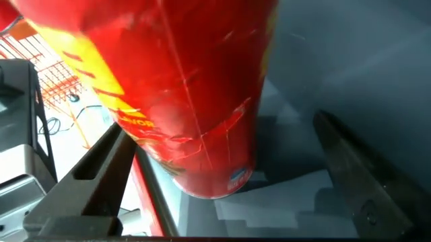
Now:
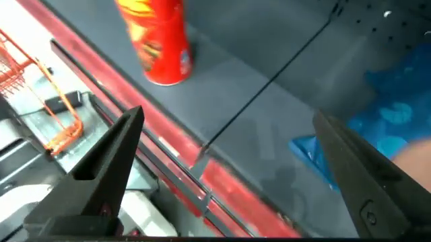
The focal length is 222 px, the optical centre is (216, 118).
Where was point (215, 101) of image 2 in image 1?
out of view
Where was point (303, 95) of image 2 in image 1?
out of view
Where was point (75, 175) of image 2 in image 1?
on the gripper
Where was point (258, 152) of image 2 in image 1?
out of view
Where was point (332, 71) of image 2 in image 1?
out of view
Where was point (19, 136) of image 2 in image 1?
[25, 169]
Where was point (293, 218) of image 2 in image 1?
out of view
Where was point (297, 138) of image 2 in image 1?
out of view
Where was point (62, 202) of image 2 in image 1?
on the gripper
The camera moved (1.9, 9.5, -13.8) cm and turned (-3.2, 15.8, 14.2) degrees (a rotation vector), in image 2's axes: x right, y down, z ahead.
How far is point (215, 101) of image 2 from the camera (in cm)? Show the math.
Match in image 1: out of view, so can't triangulate
Depth ≈ 29.1 cm
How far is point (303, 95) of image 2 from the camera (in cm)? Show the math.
Match in image 1: out of view, so can't triangulate
Depth ≈ 29.8 cm
